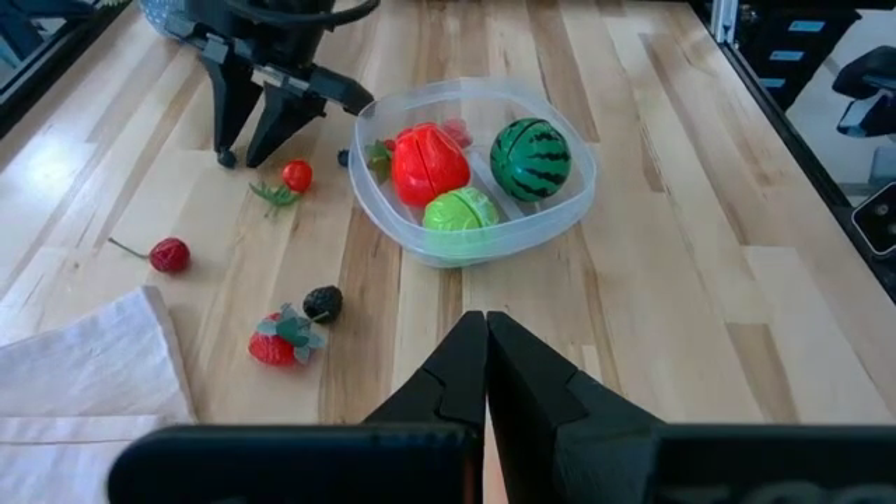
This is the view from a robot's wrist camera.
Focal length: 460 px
How much more forward travel do the fingers need to be level with the striped melon at x=531, y=157?

227mm

Before grasping the striped melon at x=531, y=157, what lateral and vertical alignment move is needed?

right 45mm, then up 12mm

how far up or down should you move the gripper, in its own frame, to line up on the red apple at x=427, y=161?

up 8mm

How far should the end effector advance along its axis to be level with the green apple at x=461, y=214?

196mm

Looking at this frame, should the TCP go left to align with the red apple at x=427, y=161?

yes

